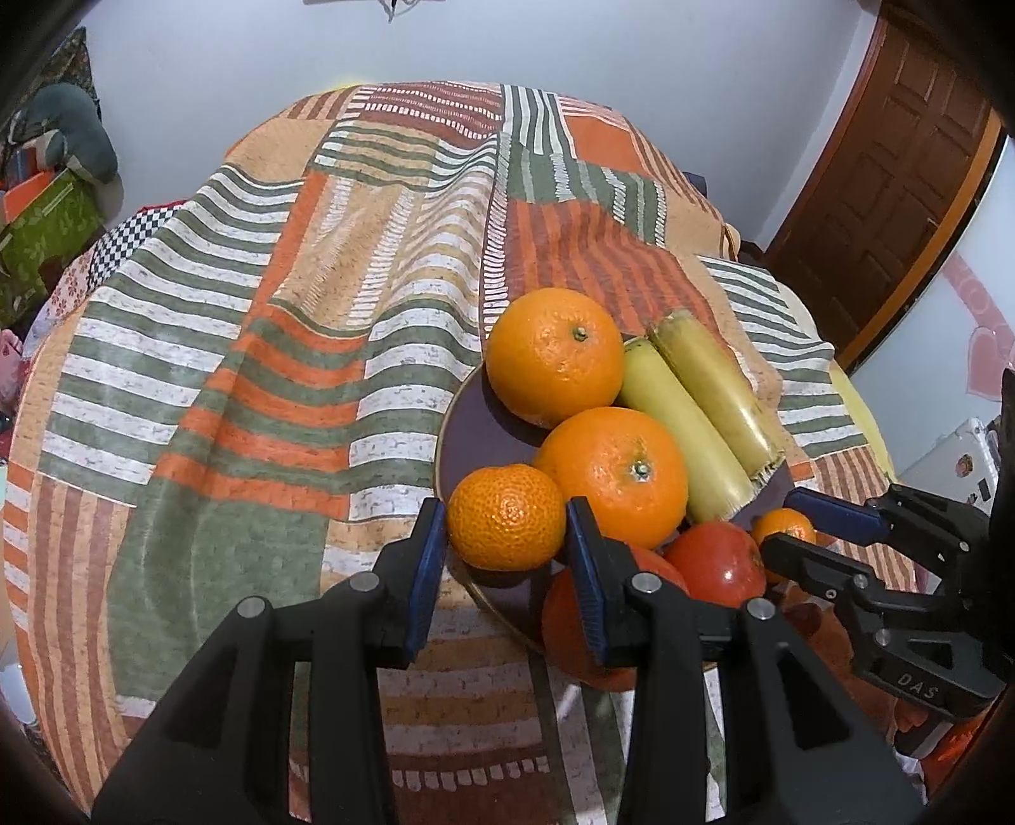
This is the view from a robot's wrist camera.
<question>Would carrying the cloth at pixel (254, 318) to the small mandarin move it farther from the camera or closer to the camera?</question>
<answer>Closer</answer>
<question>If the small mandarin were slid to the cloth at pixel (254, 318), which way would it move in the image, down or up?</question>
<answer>Up</answer>
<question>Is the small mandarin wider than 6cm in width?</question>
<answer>No</answer>
